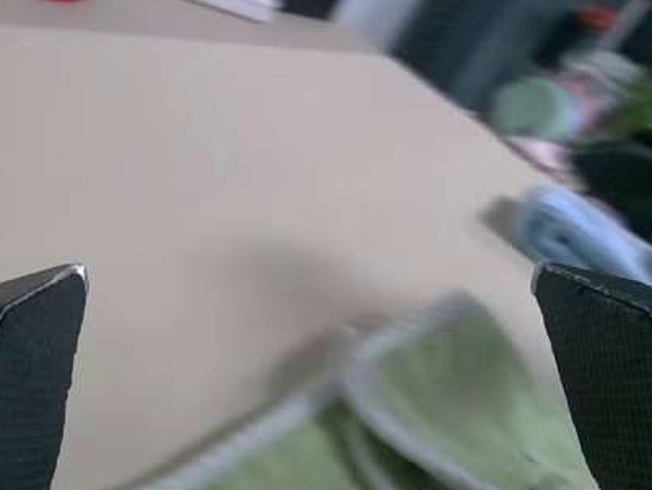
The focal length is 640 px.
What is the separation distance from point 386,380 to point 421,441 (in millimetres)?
34

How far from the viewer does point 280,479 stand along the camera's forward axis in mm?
246

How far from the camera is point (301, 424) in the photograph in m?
0.273

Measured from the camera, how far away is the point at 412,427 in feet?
0.909

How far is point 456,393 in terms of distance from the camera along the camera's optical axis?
0.311 meters

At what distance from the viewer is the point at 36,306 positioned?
7.9 cm

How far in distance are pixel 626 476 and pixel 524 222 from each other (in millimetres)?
531

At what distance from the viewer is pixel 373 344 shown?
297 mm

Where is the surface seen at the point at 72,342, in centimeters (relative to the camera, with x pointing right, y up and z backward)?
(-3.8, -1.5, -9.2)

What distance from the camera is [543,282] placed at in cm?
10.1

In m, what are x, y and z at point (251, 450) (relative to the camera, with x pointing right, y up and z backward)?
(-0.029, -0.080, -0.249)

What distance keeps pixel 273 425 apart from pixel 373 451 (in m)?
0.041

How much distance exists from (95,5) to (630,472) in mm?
566

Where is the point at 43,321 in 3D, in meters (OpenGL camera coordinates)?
(-0.037, -0.010, -0.080)

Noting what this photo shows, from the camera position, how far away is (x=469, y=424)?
1.000 feet

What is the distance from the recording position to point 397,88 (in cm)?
80.7

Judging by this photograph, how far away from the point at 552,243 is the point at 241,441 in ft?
1.366
